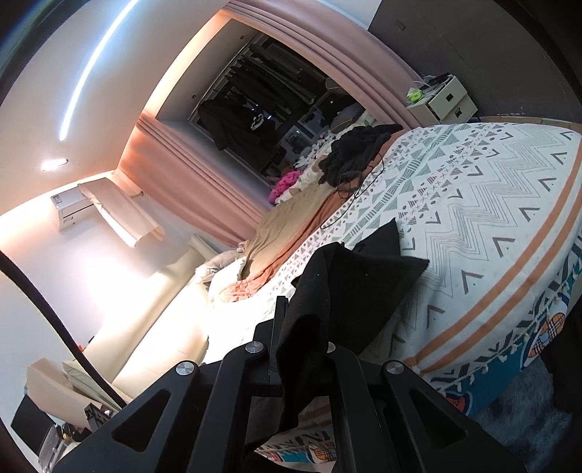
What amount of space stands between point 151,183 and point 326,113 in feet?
6.691

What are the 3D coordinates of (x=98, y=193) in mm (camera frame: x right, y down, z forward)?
(-1818, -505, 1552)

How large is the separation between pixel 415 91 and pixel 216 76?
7.382ft

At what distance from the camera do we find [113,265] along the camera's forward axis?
1508 mm

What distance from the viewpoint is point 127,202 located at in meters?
1.832

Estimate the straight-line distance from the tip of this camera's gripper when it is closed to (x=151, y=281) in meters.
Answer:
1.968

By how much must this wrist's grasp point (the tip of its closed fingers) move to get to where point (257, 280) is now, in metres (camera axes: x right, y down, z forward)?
(-0.220, 0.187, 1.365)

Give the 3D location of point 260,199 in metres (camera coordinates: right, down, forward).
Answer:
(-0.309, -0.477, 2.296)

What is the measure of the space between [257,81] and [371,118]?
127.3 centimetres

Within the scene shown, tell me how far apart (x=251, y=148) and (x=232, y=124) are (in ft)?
1.123

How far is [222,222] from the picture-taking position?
2288 millimetres

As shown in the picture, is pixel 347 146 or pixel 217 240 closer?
pixel 347 146

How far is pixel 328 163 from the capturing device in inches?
49.49

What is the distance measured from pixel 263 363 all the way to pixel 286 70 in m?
2.535

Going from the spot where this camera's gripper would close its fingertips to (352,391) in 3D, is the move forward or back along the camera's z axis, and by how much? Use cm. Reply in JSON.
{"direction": "back", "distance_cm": 7.1}

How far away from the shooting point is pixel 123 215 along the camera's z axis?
169.0 cm

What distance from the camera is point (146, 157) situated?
2.006m

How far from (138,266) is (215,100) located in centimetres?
206.1

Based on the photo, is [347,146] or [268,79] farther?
[268,79]

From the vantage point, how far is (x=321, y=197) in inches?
53.01

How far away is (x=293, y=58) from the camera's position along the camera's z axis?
186.0cm

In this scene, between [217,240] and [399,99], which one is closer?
[399,99]

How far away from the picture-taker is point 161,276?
1.779m

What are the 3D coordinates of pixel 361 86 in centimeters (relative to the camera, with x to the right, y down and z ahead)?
(57.1, -128.6, 144.5)

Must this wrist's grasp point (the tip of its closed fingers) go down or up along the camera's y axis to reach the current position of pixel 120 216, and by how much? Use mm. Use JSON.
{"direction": "up", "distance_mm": 310}
